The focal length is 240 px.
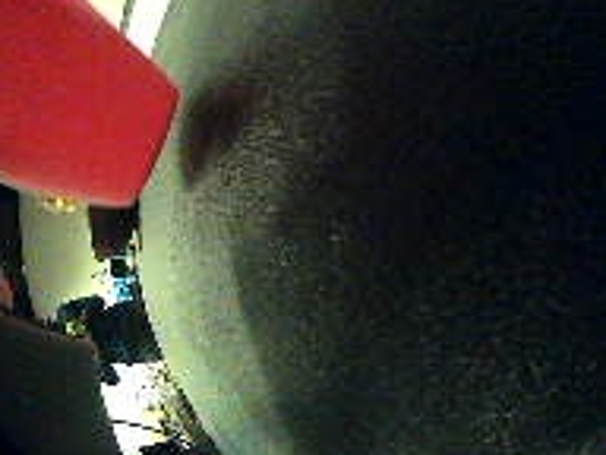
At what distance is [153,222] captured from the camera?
0.730 feet

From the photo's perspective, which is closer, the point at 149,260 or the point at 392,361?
the point at 392,361

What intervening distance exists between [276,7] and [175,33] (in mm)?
269

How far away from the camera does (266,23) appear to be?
5.7 cm

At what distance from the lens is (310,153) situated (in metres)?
0.05

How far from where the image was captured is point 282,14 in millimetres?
51

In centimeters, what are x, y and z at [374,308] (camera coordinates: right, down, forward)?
(1.1, 1.4, 3.9)

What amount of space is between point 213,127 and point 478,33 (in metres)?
0.09

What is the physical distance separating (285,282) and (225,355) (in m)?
0.06

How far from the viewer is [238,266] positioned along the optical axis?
75 millimetres

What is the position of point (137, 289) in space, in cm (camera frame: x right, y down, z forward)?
(-46.0, 19.5, 62.0)

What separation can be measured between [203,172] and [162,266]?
0.13m

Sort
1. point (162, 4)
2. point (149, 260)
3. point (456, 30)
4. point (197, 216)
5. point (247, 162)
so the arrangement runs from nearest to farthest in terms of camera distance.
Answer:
point (456, 30) → point (247, 162) → point (197, 216) → point (149, 260) → point (162, 4)

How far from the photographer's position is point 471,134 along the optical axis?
0.078 ft

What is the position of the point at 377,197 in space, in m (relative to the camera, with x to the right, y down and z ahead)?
(0.012, -0.004, 0.036)

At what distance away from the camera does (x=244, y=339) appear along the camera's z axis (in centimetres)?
7.8

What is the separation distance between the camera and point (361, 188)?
0.04 meters

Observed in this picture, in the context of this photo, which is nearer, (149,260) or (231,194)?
(231,194)

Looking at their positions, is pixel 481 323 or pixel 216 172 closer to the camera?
pixel 481 323

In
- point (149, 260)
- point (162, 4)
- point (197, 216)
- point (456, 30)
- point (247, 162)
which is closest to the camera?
point (456, 30)

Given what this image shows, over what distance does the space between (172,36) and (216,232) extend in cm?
31.9

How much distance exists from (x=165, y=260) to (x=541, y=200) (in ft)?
0.67

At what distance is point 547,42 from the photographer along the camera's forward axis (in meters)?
0.01
